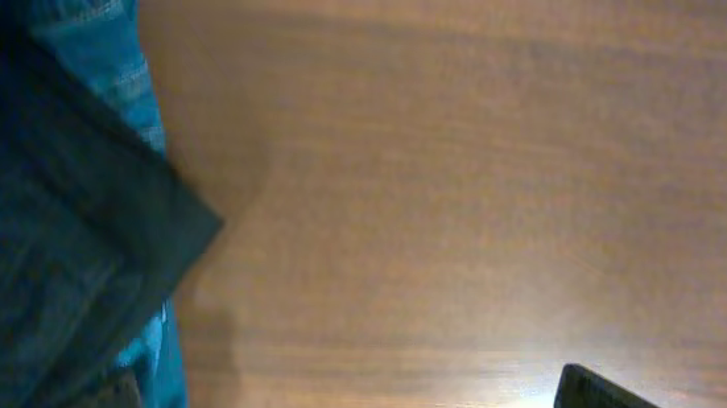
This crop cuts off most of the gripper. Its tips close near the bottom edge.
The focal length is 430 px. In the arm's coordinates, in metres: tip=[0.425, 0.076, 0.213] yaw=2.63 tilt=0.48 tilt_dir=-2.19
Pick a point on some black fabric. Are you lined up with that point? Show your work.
Black fabric: pixel (70, 225)
Going straight down, the gripper lands at: (334, 290)
Offset right in the picture ≈ -0.129 m
Offset up in the picture ≈ 0.040 m
Picture right, in the arm's axes = (cos(yaw), sin(yaw)) = (cos(2.63), sin(2.63)) = (-0.872, 0.490)
Picture up, in the arm's axes = (-sin(yaw), cos(yaw)) = (-0.490, -0.872)
Move = offset right * picture right + offset up * picture up = -0.129 * (-0.872, 0.490) + 0.040 * (-0.490, -0.872) = (0.093, -0.098) m
New position = tip + move = (0.425, 0.076) + (0.093, -0.098) = (0.518, -0.022) m
Distance to move = sqrt(0.093^2 + (-0.098)^2) = 0.135 m
Lined up (within 0.02 m)? 0.135 >= 0.02, so no
